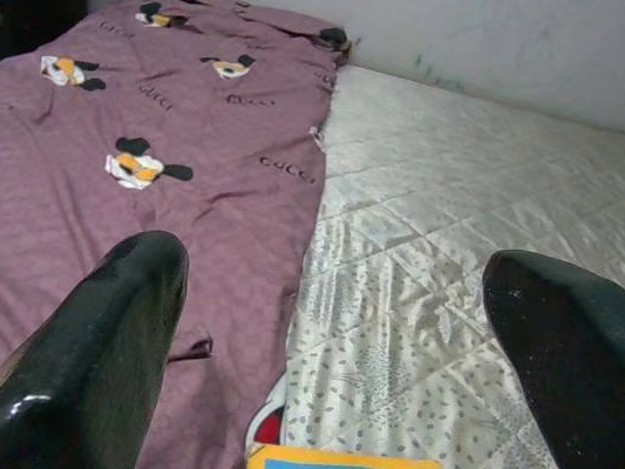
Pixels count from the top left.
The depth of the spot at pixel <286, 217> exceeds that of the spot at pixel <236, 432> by 25.3 cm.
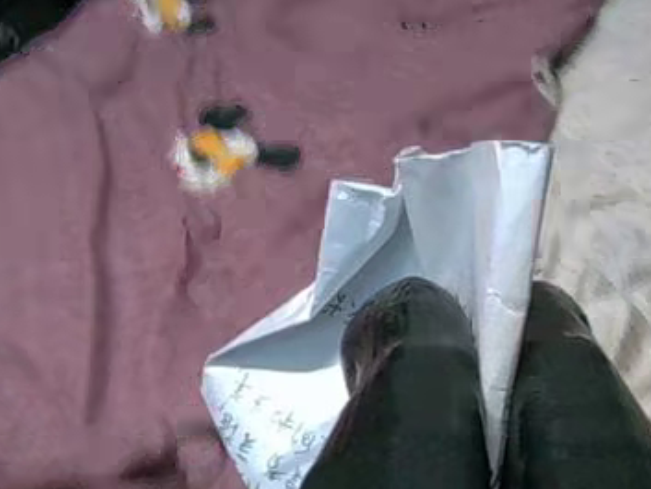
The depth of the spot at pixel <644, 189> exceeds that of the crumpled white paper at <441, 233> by 54.5 cm.
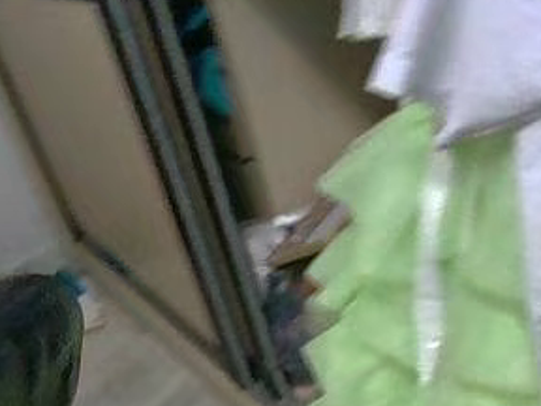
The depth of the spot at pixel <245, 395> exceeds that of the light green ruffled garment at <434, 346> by 54.4 cm.
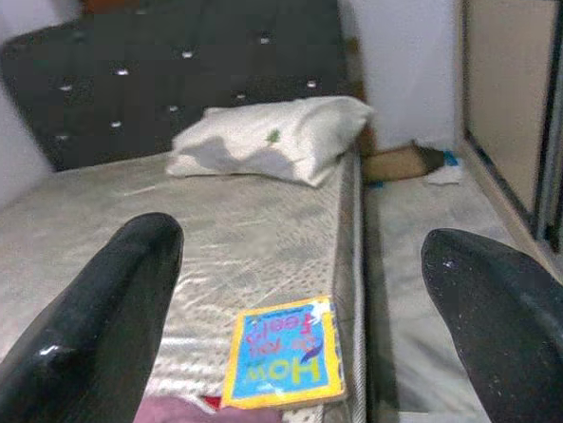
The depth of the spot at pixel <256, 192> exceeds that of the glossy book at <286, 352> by 49.7 cm.
